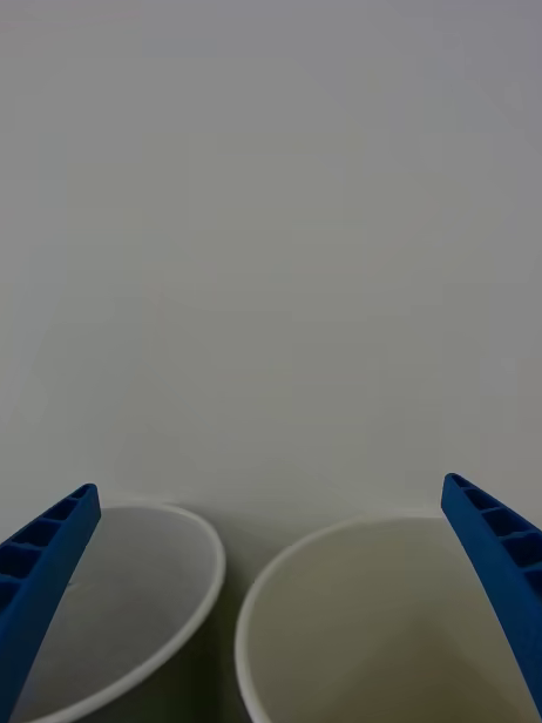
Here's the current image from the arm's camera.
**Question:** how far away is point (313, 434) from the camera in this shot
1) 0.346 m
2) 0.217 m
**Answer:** 1)

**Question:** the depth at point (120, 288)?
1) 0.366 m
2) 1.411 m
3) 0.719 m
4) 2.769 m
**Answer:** 1)

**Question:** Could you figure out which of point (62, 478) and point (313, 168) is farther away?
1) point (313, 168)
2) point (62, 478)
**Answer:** 2)

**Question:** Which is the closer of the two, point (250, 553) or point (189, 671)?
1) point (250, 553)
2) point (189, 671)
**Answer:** 2)

